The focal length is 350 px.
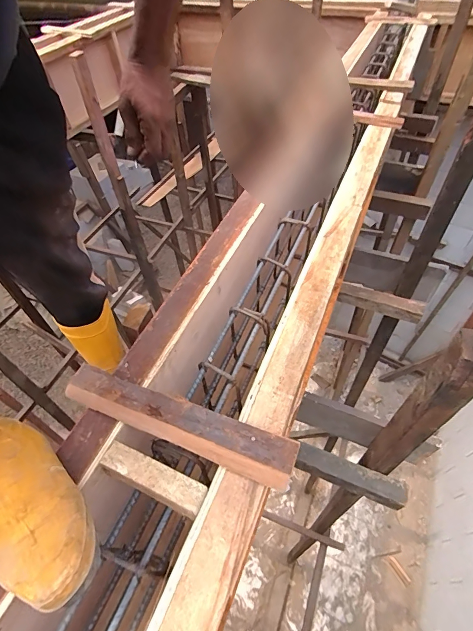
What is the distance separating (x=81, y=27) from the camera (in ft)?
6.005

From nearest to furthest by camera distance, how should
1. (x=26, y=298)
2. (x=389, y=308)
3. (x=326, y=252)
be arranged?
(x=326, y=252)
(x=389, y=308)
(x=26, y=298)

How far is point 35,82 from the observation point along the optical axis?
0.444 meters

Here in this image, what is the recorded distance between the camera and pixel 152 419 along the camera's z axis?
496mm

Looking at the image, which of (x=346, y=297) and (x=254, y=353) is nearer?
(x=254, y=353)

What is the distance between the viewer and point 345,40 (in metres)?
1.798

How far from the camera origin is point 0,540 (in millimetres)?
390

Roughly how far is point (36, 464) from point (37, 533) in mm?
79

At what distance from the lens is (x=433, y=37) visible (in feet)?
5.611

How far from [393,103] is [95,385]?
1.255 m

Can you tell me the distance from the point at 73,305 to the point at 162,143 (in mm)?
348

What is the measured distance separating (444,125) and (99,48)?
5.858ft

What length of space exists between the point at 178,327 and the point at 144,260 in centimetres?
210.4

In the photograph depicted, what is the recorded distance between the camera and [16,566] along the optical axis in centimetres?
37.3

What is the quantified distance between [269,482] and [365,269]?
3.079ft

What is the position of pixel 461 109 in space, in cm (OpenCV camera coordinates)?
(75.3, -69.2, 116.2)

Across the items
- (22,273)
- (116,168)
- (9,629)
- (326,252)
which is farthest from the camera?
(116,168)

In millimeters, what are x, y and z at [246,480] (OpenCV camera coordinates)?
(13, 219, 460)

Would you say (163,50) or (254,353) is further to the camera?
(254,353)

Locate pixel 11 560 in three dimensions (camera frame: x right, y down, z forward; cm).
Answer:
(-24.4, 26.7, 37.7)

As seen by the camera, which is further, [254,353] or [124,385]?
[254,353]

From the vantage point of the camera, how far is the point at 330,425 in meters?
0.899

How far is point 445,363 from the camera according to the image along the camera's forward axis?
514 millimetres
